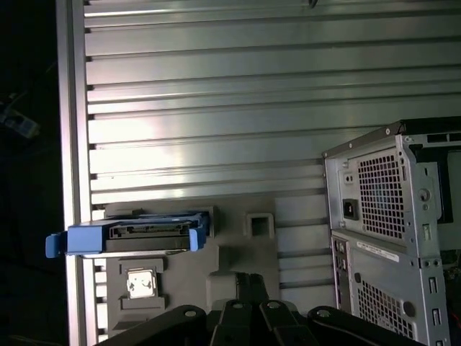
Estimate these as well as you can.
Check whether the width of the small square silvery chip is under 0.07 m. yes
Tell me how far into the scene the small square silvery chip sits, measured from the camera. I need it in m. 0.344
